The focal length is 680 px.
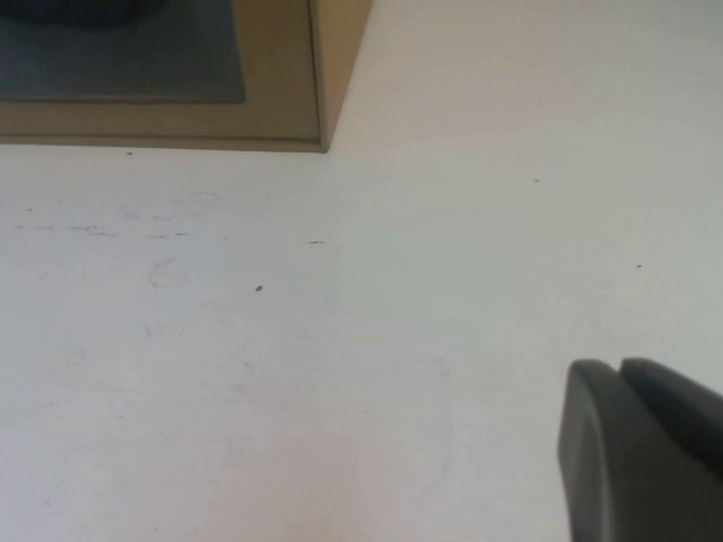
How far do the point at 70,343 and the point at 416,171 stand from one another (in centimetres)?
22.4

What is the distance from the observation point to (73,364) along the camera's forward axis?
31.9 centimetres

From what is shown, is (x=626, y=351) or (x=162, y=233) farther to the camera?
(x=162, y=233)

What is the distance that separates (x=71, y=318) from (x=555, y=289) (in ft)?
0.788

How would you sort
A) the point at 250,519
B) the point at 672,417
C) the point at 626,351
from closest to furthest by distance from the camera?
the point at 672,417
the point at 250,519
the point at 626,351

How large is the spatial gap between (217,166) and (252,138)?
3.0 centimetres

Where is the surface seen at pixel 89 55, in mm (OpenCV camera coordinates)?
(-163, -139, 429)

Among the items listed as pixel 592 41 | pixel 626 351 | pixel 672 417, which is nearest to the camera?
pixel 672 417

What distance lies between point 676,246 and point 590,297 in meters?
0.064

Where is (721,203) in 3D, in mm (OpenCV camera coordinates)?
(205, -42, 382)

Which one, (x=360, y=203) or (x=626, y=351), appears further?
(x=360, y=203)

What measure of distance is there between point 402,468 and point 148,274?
0.589 feet

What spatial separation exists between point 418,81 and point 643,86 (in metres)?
0.162

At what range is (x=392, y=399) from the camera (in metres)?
0.291

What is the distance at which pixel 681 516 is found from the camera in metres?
0.069

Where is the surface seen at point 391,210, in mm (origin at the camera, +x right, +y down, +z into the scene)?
(23, -40, 398)

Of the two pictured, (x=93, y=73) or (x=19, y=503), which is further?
(x=93, y=73)

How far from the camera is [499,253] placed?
1.185 feet

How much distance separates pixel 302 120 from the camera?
17.05 inches

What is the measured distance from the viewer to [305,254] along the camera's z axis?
371mm

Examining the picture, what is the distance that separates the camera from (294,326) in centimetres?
32.9

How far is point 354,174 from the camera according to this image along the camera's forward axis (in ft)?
1.409

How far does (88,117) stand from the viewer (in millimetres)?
459
